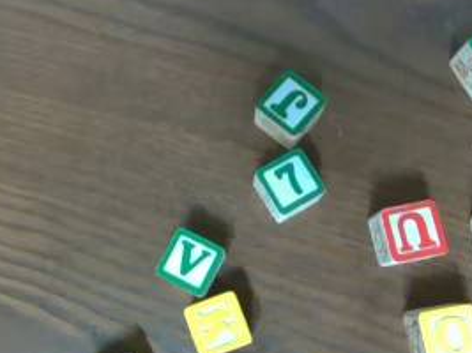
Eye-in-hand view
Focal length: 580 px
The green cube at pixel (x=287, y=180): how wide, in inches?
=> 1.3 in
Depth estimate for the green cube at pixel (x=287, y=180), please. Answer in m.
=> 0.323 m
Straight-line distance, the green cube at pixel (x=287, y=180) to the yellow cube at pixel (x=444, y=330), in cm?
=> 11.4 cm
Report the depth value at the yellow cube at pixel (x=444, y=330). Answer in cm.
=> 30.0 cm
